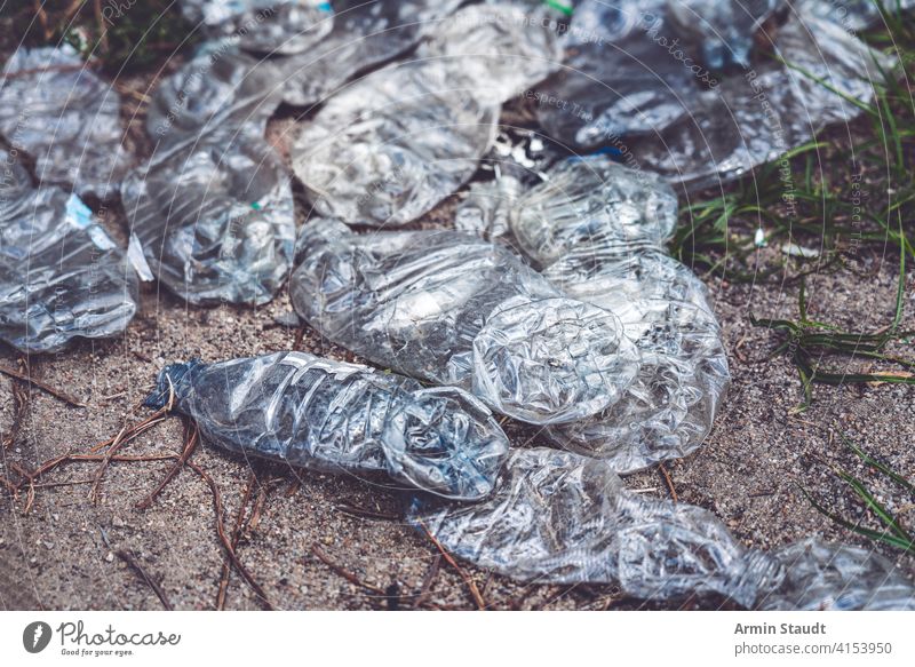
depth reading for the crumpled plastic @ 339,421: 680 millimeters.
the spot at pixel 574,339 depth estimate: 691 millimeters.
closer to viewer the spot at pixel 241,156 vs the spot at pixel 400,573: The spot at pixel 400,573.
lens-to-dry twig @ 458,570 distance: 660 millimeters.
